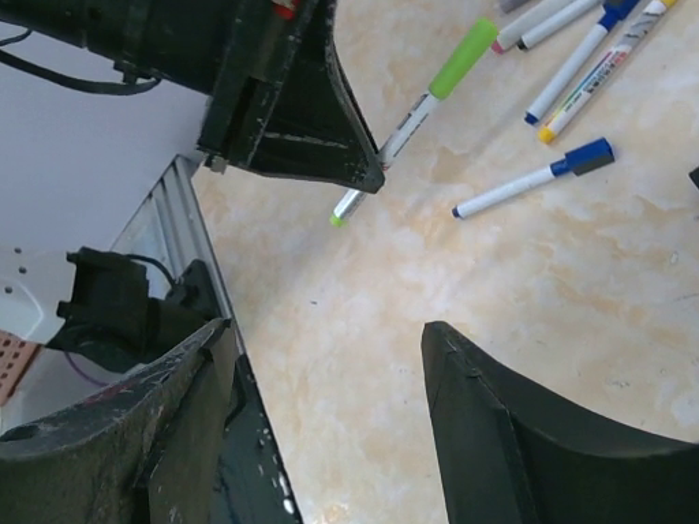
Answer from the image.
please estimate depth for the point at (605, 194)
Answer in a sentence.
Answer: The point at (605, 194) sits 0.304m from the camera.
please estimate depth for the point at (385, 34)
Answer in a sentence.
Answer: The point at (385, 34) sits 0.496m from the camera.
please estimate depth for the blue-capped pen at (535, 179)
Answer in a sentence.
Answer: The blue-capped pen at (535, 179) sits 0.330m from the camera.
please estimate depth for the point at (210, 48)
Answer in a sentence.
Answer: The point at (210, 48) sits 0.217m from the camera.
